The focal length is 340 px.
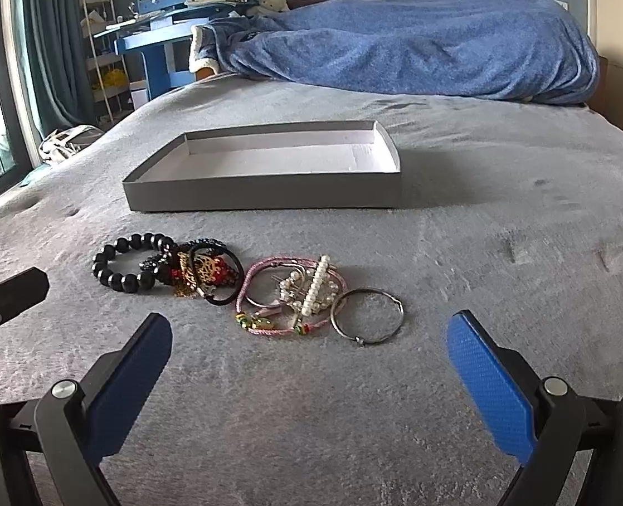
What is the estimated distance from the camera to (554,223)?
0.933 ft

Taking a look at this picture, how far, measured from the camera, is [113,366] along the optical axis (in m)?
0.08

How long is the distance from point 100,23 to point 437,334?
2.51 meters

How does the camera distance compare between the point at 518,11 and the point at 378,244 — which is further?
the point at 518,11

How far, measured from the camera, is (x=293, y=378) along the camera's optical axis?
178mm

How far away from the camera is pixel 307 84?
999mm

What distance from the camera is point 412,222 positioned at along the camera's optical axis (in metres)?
0.30

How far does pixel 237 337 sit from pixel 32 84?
2.10m

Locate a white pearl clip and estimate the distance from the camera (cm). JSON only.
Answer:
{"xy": [297, 295], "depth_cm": 22.8}

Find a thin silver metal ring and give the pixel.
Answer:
(369, 317)

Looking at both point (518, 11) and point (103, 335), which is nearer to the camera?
point (103, 335)

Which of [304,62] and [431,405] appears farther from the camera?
[304,62]

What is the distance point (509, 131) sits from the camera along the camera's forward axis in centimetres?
54.4

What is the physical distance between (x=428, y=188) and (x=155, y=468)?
1.159 ft

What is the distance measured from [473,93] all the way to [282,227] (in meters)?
0.85

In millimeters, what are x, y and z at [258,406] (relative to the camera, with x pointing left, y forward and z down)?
(27, 163, 80)

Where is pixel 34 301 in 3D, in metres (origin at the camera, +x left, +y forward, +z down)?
(0.138, 0.130, 0.028)

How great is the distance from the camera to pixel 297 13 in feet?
3.88

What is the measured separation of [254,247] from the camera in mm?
285
